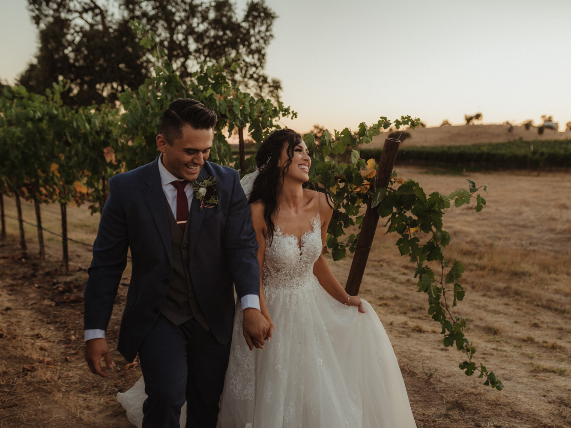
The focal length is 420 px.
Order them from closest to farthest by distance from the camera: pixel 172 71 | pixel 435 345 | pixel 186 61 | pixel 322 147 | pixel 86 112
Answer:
pixel 322 147
pixel 172 71
pixel 435 345
pixel 86 112
pixel 186 61

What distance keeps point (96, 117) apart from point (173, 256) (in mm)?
5299

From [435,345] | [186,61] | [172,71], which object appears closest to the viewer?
[172,71]

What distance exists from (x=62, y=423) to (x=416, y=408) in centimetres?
292

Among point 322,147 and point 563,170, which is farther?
point 563,170

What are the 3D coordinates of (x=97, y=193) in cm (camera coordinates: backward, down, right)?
(-728, -36, -328)

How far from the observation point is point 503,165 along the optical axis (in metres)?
40.0

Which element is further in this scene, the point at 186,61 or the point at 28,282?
the point at 186,61

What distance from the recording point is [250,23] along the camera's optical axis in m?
24.8

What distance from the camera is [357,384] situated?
2800 mm

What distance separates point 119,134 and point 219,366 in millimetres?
4340

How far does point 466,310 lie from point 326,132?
5257 mm

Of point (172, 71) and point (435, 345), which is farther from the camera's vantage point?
point (435, 345)

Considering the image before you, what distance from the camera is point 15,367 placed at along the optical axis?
418 cm

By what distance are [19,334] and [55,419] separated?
2.17 metres

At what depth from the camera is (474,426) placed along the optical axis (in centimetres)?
333

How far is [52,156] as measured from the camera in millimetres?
7784

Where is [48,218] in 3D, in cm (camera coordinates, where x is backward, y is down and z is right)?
(-1721, 17, -973)

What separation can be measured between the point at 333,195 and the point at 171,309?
174cm

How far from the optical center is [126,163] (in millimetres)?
5217

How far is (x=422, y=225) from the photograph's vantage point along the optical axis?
124 inches

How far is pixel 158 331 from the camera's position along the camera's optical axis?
2.25 metres

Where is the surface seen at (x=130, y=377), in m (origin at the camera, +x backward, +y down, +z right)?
(-4.14, 1.62, -1.53)
